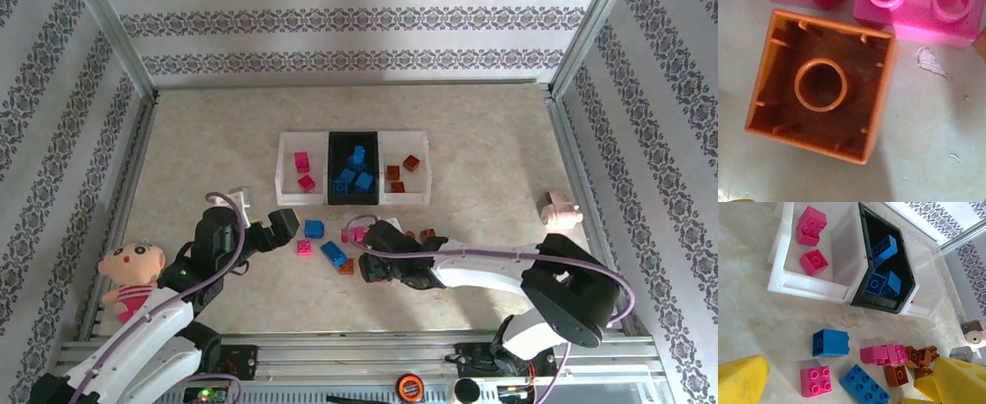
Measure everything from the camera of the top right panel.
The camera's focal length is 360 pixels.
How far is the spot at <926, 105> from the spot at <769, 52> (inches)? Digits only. 1.9
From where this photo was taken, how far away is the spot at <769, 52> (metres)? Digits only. 0.088
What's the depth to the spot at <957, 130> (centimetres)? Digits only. 10.3
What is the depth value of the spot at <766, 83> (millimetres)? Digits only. 91
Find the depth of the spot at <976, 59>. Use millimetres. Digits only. 102
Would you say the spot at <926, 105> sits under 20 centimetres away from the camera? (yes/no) Yes.
